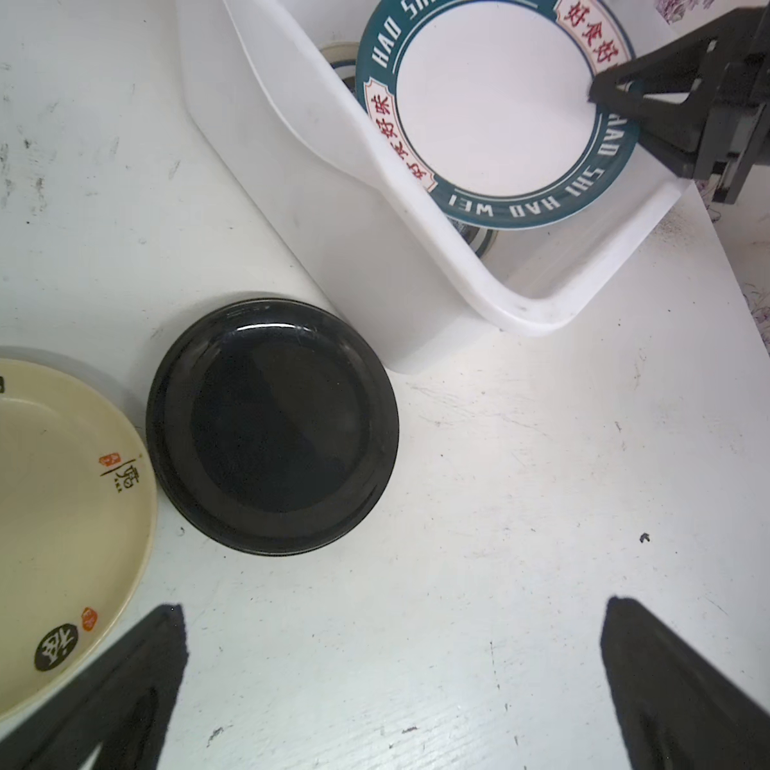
Query: Looking at this wrist-camera photo, should the end effector go up or down to be pointed right at the lettered plate at pixel 473,73?
[A] up
[B] down
Result: [A]
Query: Would the gripper still be short of the lettered plate at pixel 473,73 after advancing 10 cm in the direction it points?
[A] No
[B] Yes
Result: [B]
Query: The black plate at pixel 272,410 right of the gripper?
[A] No
[B] Yes
Result: [A]
Query: gripper-frame offset to the plastic bin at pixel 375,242?
[A] left 1.1 cm / down 4.3 cm / forward 19.4 cm
[B] left 1.1 cm / up 4.3 cm / forward 19.4 cm
Result: [B]
Query: So is the lettered plate at pixel 473,73 left of the fingers, or right of them?
[A] right
[B] left
Result: [A]
